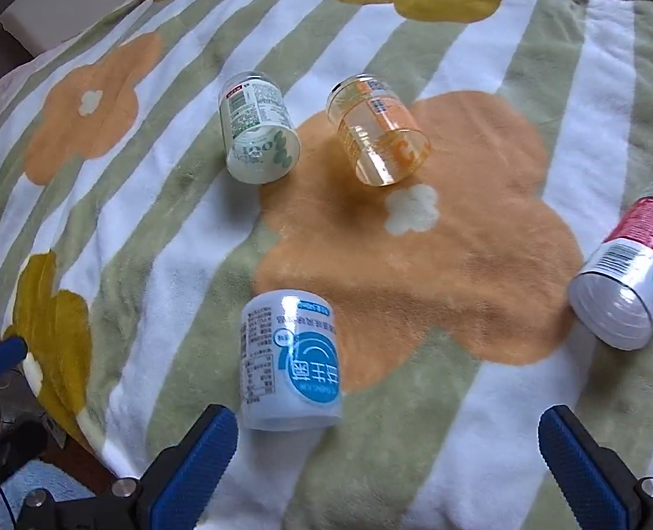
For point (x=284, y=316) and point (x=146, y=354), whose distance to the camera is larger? Point (x=146, y=354).
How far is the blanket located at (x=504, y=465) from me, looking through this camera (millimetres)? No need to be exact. 171mm.
